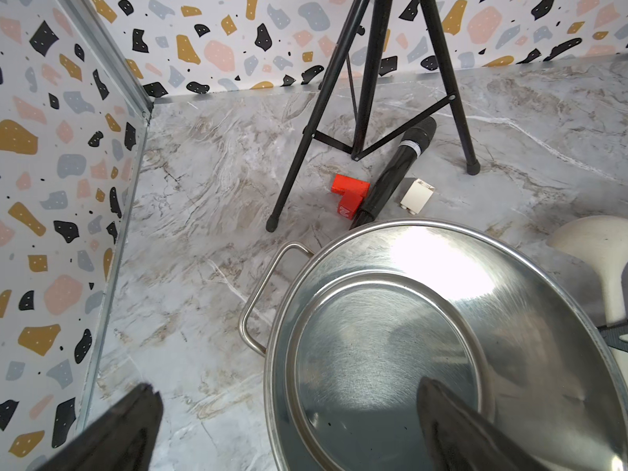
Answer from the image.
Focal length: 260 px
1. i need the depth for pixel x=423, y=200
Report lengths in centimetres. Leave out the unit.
43.1
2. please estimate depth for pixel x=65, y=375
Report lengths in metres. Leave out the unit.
0.356
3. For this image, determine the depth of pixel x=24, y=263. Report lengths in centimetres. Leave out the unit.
31.2
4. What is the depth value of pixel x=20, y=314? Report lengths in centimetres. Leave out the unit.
30.2
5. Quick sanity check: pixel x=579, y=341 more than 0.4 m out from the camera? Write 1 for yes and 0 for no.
0
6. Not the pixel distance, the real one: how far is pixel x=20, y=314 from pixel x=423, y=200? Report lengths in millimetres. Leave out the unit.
582
